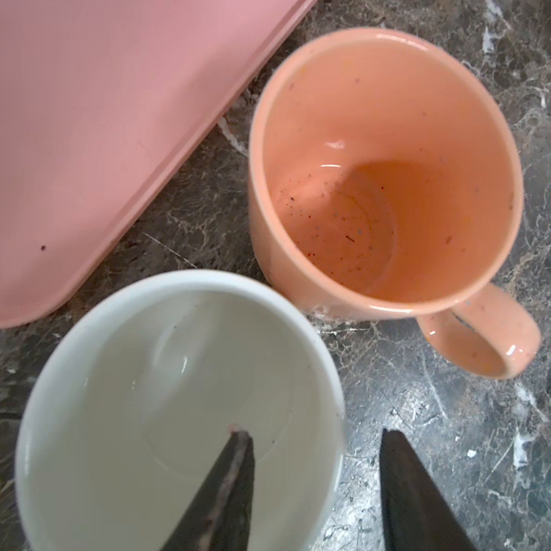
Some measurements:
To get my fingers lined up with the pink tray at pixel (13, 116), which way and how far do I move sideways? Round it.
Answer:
6 inches left, roughly.
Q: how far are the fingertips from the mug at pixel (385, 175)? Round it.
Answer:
I estimate 5 inches.
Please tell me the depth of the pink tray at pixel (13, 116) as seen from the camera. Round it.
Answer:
About 7 inches from the camera.
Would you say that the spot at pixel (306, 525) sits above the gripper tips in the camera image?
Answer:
No.
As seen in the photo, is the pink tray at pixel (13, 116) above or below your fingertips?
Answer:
The pink tray at pixel (13, 116) appears above the fingertips in the photo.
